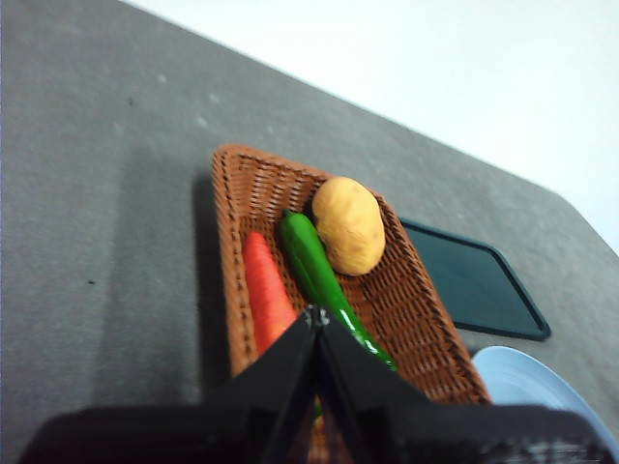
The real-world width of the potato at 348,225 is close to 60 millimeters.
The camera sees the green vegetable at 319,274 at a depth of 355 millimeters.
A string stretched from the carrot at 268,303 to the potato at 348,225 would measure 115 millimeters.
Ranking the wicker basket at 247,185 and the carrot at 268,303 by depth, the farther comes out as the wicker basket.
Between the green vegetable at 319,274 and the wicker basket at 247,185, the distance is 109 millimeters.
